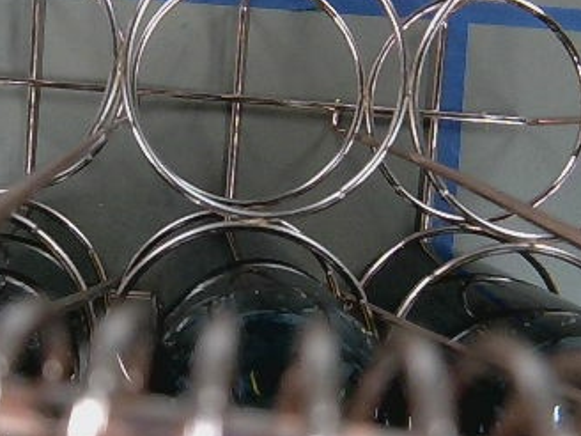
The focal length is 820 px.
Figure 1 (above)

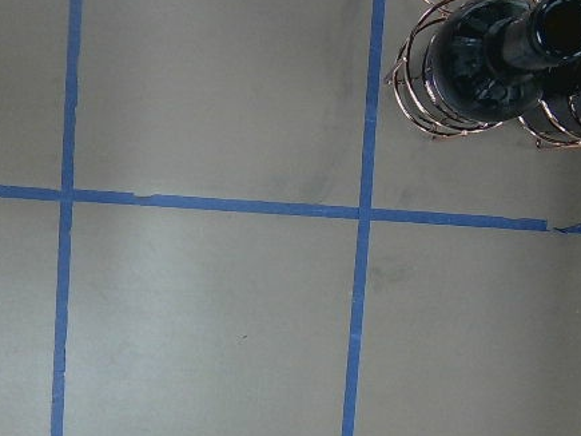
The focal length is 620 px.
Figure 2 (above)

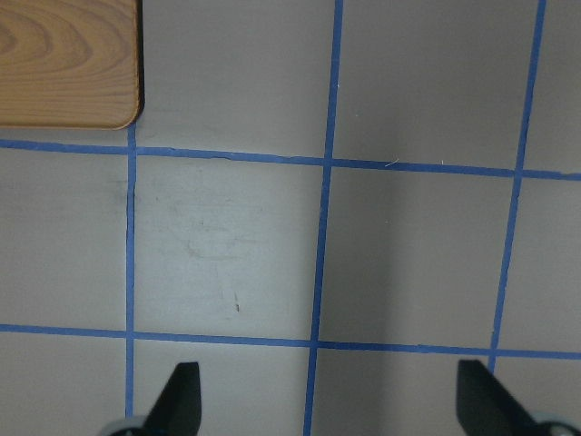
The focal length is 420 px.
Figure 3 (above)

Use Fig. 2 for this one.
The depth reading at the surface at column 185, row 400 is 52.8 cm.
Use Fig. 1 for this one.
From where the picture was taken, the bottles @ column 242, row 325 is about 20.0 cm away.
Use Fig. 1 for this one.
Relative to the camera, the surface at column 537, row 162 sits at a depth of 37.6 cm.
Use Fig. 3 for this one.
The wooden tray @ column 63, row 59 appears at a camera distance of 49.7 cm.
